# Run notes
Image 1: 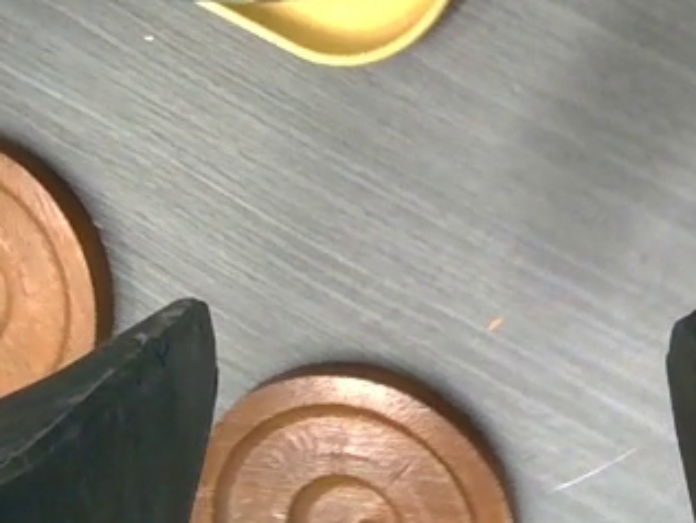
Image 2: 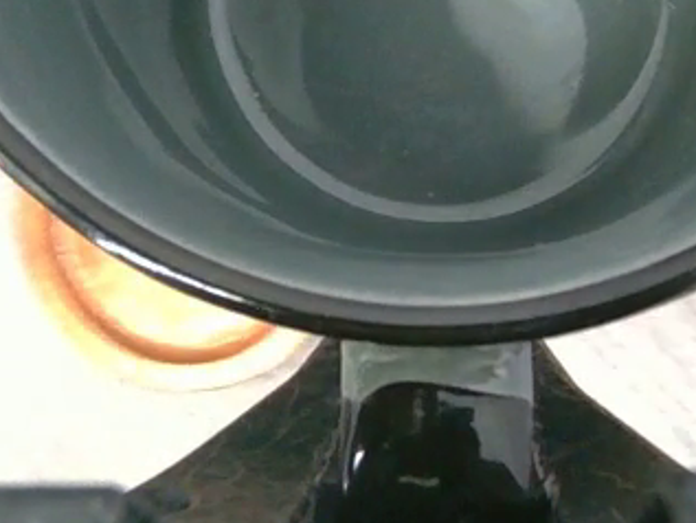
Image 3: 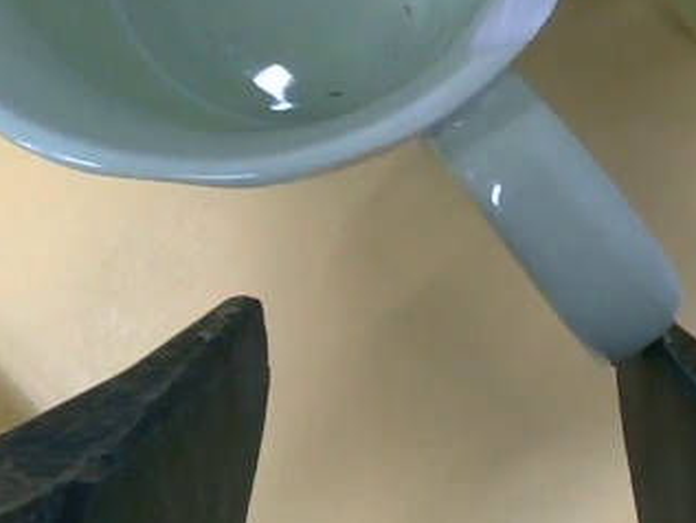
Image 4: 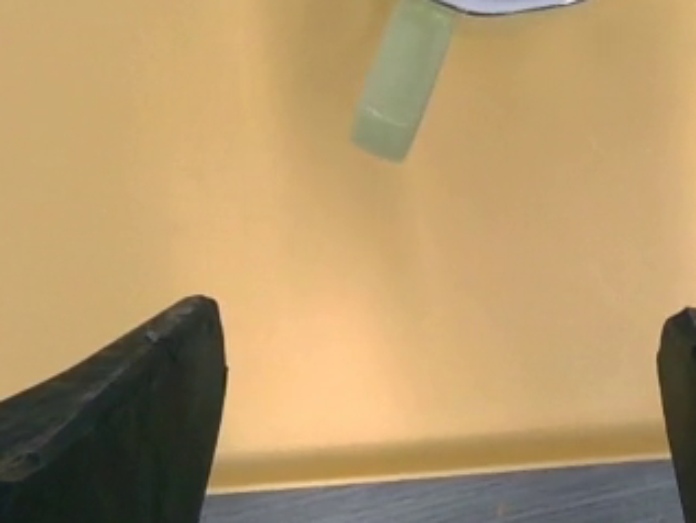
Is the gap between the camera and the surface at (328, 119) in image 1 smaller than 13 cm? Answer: nope
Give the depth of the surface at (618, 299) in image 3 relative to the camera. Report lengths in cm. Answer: 11.3 cm from the camera.
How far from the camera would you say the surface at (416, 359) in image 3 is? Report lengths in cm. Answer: 18.9 cm, roughly.
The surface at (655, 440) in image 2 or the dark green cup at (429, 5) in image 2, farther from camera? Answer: My answer is the surface at (655, 440) in image 2.
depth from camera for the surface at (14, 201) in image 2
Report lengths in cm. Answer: That's 32.9 cm.
